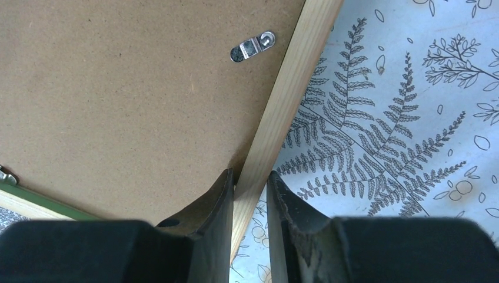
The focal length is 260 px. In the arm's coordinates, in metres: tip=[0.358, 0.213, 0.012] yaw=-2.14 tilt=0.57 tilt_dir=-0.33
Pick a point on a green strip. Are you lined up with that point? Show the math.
Green strip: at (19, 191)
Going straight down, the gripper lands at: (250, 175)
Error right in the picture ≈ -0.161 m
Error up in the picture ≈ -0.021 m
Picture right, in the arm's axes = (cos(yaw), sin(yaw)) = (cos(-2.14), sin(-2.14)) = (-0.539, -0.842)
Picture up, in the arm's axes = (-sin(yaw), cos(yaw)) = (0.842, -0.539)
Move = error right × picture right + error up × picture up = -0.161 × (-0.539, -0.842) + (-0.021) × (0.842, -0.539) = (0.069, 0.147) m
New position = tip + move = (0.358, 0.213) + (0.069, 0.147) = (0.427, 0.360) m
Length of the move = √(0.069² + 0.147²) = 0.162 m
Lined up (within 0.02 m)? 0.162 ≥ 0.02, so no
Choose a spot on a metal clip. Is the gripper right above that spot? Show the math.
Metal clip: at (259, 43)
Going straight down, the gripper lands at: (250, 175)
Error right in the picture ≈ 0.005 m
Error up in the picture ≈ 0.071 m
Picture right, in the arm's axes = (cos(yaw), sin(yaw)) = (cos(-2.14), sin(-2.14)) = (-0.539, -0.842)
Picture up, in the arm's axes = (-sin(yaw), cos(yaw)) = (0.842, -0.539)
Move = error right × picture right + error up × picture up = 0.005 × (-0.539, -0.842) + 0.071 × (0.842, -0.539) = (0.057, -0.042) m
New position = tip + move = (0.358, 0.213) + (0.057, -0.042) = (0.415, 0.171) m
Length of the move = √(0.057² + (-0.042)²) = 0.071 m
Lined up (within 0.02 m)? 0.071 ≥ 0.02, so no
